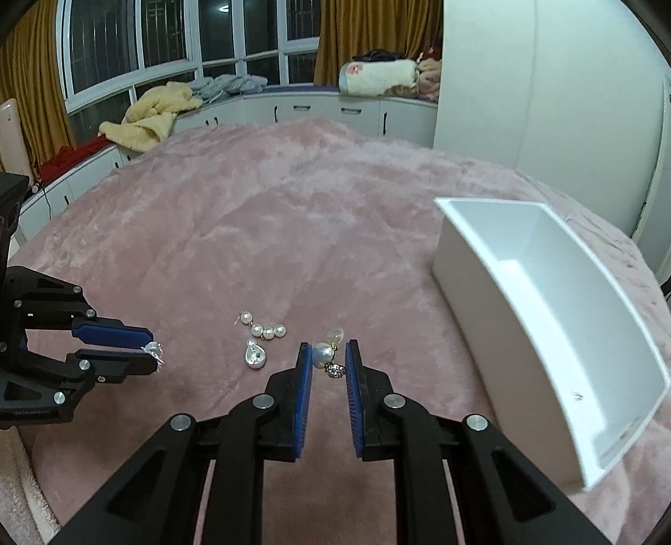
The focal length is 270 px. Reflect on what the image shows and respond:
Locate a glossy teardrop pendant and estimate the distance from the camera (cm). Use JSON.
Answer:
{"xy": [255, 356], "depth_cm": 22.8}

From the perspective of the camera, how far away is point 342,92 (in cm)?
132.5

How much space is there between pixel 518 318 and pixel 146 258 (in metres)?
0.40

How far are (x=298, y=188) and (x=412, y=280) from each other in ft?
0.78

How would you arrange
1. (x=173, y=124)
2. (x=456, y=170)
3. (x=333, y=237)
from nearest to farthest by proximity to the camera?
1. (x=333, y=237)
2. (x=456, y=170)
3. (x=173, y=124)

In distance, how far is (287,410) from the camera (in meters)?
0.08

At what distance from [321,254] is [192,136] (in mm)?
843

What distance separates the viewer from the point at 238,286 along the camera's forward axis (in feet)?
0.90

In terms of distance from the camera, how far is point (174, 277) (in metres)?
0.27

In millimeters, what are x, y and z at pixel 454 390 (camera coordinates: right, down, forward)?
(107, 104, 206)

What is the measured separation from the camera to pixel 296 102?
1.53 metres

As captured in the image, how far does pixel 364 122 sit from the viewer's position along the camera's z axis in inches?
56.52

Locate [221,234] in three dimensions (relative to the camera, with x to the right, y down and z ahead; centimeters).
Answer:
(-15.0, -5.1, 33.2)

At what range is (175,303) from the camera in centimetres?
24.8

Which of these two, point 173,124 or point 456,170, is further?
point 173,124

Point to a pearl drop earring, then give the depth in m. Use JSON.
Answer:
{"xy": [324, 355], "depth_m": 0.119}

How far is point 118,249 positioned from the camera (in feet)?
0.94

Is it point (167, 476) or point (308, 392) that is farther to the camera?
point (308, 392)

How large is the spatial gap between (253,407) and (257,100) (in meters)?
2.10
